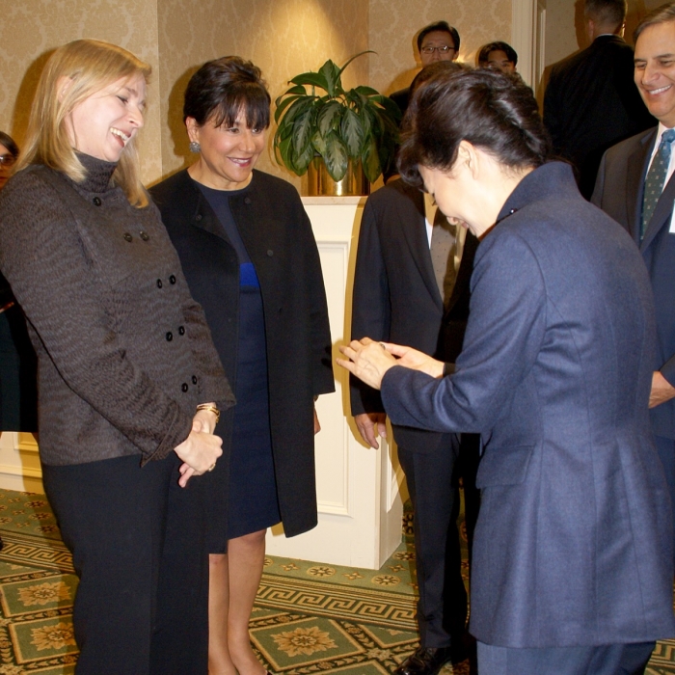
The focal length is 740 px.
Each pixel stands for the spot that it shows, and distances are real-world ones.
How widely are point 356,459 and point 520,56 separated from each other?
4271 millimetres

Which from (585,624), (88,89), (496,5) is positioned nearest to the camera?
(585,624)

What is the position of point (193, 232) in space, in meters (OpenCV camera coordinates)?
(-0.39, -0.29, 2.02)

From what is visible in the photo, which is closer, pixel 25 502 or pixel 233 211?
pixel 233 211

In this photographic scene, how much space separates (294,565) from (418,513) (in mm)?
1078

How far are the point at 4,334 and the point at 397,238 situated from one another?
1281 millimetres

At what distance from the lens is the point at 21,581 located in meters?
2.94

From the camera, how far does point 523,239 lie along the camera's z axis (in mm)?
1131

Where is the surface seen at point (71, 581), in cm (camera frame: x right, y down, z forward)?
(-105, 97, 294)

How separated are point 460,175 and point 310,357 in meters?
1.04

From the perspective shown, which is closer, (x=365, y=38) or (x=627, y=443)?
(x=627, y=443)

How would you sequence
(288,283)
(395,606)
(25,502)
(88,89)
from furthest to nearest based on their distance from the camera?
(25,502) > (395,606) > (288,283) > (88,89)

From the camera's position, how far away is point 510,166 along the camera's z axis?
127 cm

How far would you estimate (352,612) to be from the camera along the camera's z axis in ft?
8.70

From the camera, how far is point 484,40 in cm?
602

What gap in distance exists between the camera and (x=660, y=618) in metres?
1.19

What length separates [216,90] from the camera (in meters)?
2.00

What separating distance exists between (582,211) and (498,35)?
5350mm

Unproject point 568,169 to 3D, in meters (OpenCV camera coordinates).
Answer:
(0.40, -0.29, 1.28)

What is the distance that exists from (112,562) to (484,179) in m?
1.03

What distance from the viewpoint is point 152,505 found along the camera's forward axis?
1.56 meters

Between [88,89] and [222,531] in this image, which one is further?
[222,531]

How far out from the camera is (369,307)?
2.22 m
